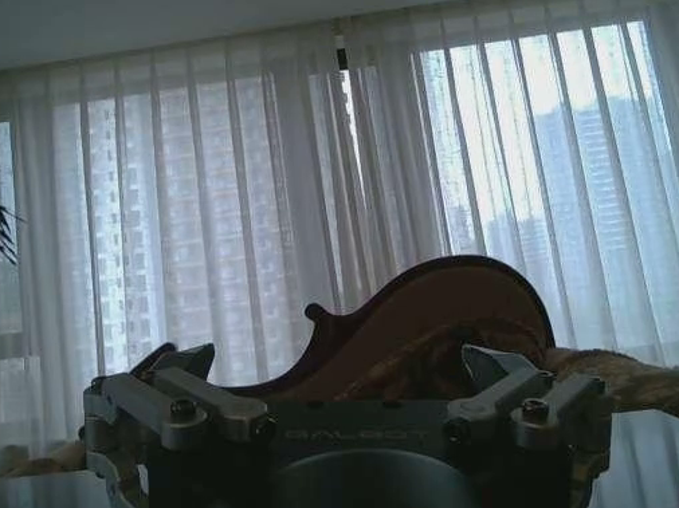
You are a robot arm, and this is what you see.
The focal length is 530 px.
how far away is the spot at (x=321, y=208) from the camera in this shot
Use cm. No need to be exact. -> 249
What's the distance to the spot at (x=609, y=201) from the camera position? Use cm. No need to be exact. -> 246
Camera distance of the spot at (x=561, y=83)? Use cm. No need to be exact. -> 253
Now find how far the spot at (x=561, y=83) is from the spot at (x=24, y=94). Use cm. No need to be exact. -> 268
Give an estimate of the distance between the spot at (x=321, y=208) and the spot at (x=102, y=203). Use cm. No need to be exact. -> 107
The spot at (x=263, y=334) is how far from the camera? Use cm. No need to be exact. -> 244
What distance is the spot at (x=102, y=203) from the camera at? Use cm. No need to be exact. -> 251
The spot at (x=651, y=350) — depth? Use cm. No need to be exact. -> 240
